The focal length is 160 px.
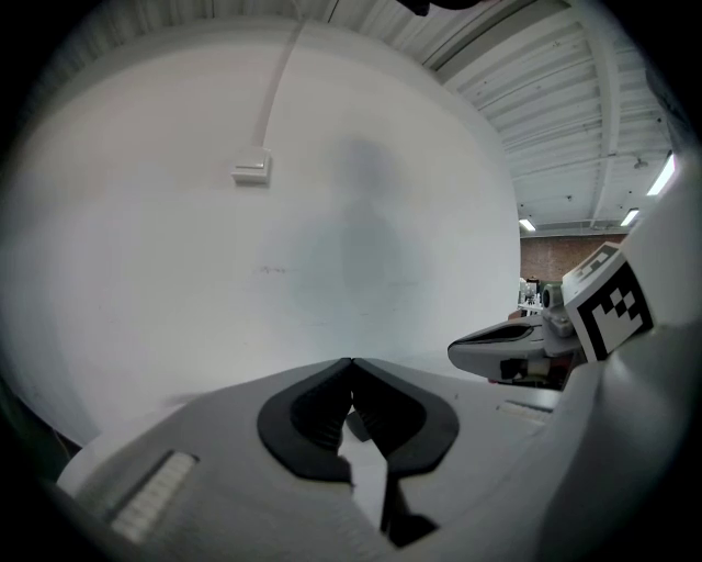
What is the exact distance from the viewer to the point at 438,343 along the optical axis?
2.106 ft

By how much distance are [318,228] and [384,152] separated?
37.4 cm

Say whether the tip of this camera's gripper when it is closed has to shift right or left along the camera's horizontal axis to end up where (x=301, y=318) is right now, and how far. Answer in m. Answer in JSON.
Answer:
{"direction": "left", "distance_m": 0.136}

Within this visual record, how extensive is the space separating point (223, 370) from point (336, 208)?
1.757 feet

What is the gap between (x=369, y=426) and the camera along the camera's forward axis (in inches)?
3.35

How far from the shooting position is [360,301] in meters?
0.481

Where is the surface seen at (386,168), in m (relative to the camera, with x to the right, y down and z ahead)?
(0.123, -0.384, 0.486)

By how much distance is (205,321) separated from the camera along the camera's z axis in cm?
32.4

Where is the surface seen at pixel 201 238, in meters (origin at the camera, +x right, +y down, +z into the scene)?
(-0.353, -0.104, 0.309)

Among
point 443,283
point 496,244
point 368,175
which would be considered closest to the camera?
point 368,175

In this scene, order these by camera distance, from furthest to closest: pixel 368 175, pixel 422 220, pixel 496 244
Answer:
pixel 496 244 > pixel 422 220 > pixel 368 175

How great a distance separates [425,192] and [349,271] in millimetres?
437

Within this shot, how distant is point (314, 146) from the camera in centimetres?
39.2

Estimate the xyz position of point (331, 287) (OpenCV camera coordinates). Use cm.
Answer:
(-4.9, 1.2, 44.5)

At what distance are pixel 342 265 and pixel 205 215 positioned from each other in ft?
1.229

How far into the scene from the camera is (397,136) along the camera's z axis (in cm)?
49.6

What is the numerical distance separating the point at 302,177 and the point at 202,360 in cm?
55.1

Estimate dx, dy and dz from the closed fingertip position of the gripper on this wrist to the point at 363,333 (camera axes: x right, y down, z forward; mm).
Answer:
(34, 102, 383)

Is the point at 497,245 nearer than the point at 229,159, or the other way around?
the point at 229,159

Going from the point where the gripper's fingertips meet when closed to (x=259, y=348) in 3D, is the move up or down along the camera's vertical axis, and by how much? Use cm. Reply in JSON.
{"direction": "down", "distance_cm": 11.7}

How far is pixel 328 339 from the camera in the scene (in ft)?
1.481

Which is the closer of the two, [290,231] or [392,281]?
[290,231]

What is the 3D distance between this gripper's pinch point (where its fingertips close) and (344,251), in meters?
0.369

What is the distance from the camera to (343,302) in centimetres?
46.2

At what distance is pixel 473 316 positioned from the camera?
2.450 ft

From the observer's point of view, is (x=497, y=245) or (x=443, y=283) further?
(x=497, y=245)

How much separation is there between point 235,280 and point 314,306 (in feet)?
0.683
